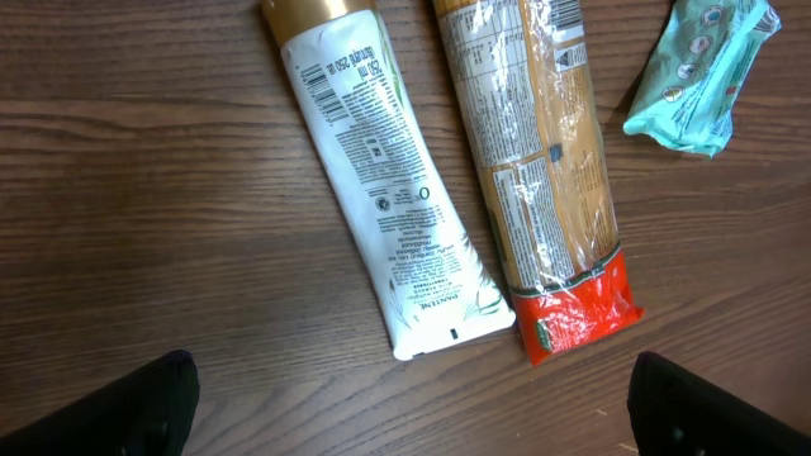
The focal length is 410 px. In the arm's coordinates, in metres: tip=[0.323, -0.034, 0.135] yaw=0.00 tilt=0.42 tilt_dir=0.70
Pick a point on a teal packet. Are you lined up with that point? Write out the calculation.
Teal packet: at (719, 29)
Where the gripper would land: (320, 241)
Offset right in the image ≈ 0.249 m
Offset up in the image ≈ 0.129 m
Image right, in the arm's axes = (cos(yaw), sin(yaw)) = (cos(0.00), sin(0.00)) = (1.000, 0.000)
Image up, in the arm's axes = (-sin(yaw), cos(yaw)) = (0.000, 1.000)
Move = offset right * image right + offset up * image up = 0.249 * (1.000, 0.000) + 0.129 * (0.000, 1.000) = (0.249, 0.129) m
Goal = tip + move = (0.323, -0.034) + (0.249, 0.129) = (0.572, 0.095) m
Distance to move = sqrt(0.249^2 + 0.129^2) = 0.280 m
Lined up (within 0.02 m)? 0.280 >= 0.02, so no
